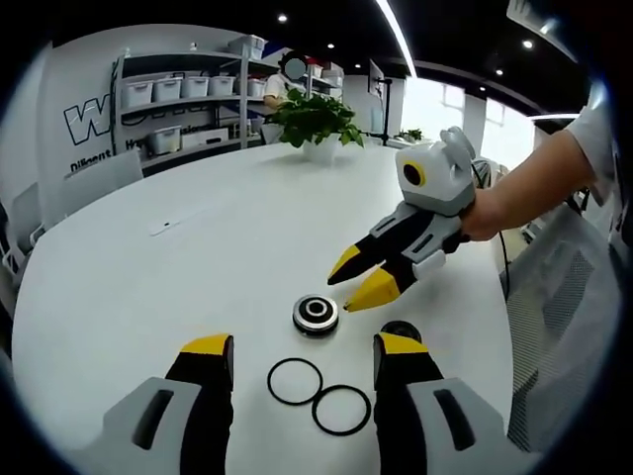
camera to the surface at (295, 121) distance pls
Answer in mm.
692 millimetres

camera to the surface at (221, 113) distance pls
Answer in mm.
2310 millimetres

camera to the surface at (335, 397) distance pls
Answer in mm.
130 millimetres

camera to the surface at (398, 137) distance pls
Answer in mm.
3657 millimetres

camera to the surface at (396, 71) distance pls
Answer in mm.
3829 millimetres

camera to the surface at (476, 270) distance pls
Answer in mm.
264 millimetres

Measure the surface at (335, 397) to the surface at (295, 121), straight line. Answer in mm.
806 millimetres

